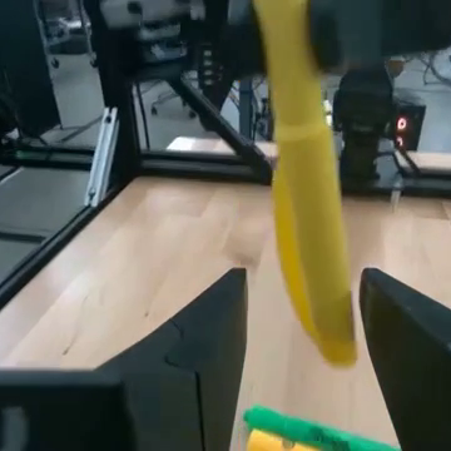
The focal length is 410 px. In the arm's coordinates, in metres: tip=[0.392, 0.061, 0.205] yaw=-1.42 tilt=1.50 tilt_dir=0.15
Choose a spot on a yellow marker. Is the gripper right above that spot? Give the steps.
Yellow marker: at (307, 188)
Going straight down, the gripper lands at: (298, 296)
Offset right in the image ≈ -0.001 m
Offset up in the image ≈ -0.009 m, after correcting for the viewing angle (in raw pixels, the point is above the landing spot)
Image right, in the arm's axes = (cos(yaw), sin(yaw)) = (cos(-1.42), sin(-1.42)) = (0.150, -0.989)
Image up, in the arm's axes = (-sin(yaw), cos(yaw)) = (0.989, 0.150)
Move = offset right × image right + offset up × image up = -0.001 × (0.150, -0.989) + (-0.009) × (0.989, 0.150) = (-0.009, 0.000) m
Target = tip + move = (0.392, 0.061) + (-0.009, 0.000) = (0.383, 0.061) m
Distance to move = √((-0.009)² + 0.000²) = 0.009 m
Lined up (within 0.02 m)? 0.009 < 0.02, so yes
